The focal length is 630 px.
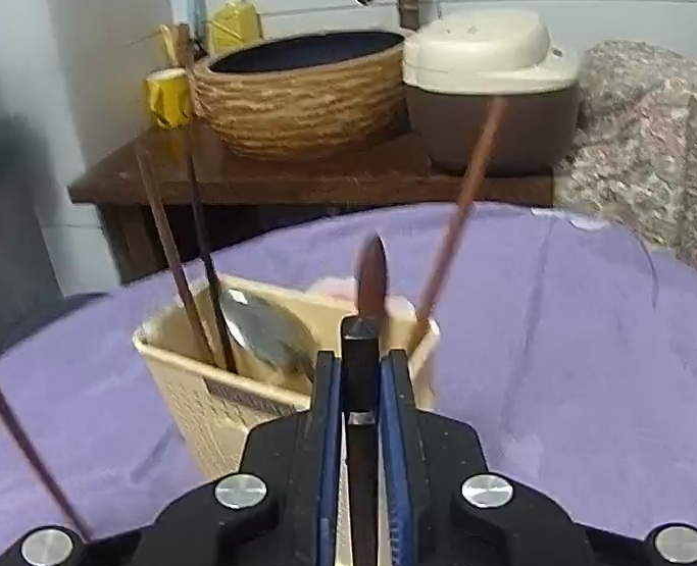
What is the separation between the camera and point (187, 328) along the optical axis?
33.4cm

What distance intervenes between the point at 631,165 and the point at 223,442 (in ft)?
2.142

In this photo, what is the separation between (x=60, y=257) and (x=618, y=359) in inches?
42.64

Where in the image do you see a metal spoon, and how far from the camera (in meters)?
(267, 332), 0.324 meters

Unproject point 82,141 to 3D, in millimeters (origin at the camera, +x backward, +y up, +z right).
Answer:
(-1034, 245, -480)

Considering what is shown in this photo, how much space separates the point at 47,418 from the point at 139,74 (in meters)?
0.889

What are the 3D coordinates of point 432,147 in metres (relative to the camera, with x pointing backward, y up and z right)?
(-0.831, 0.183, 0.114)

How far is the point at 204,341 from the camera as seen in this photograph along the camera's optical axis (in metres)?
0.334

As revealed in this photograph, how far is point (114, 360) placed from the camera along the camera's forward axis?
54.5 cm

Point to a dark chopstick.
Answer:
(361, 521)

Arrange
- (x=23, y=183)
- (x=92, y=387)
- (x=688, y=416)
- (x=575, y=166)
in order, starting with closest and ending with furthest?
(x=688, y=416), (x=92, y=387), (x=575, y=166), (x=23, y=183)

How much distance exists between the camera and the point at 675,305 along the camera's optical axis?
0.498 m

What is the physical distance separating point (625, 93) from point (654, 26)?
391mm

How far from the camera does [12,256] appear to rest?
108.2cm

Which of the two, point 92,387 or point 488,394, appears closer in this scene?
point 488,394

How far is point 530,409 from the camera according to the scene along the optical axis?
17.18 inches

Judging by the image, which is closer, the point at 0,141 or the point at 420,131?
the point at 420,131

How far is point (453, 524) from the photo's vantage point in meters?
0.078

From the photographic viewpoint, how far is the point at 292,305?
0.333m
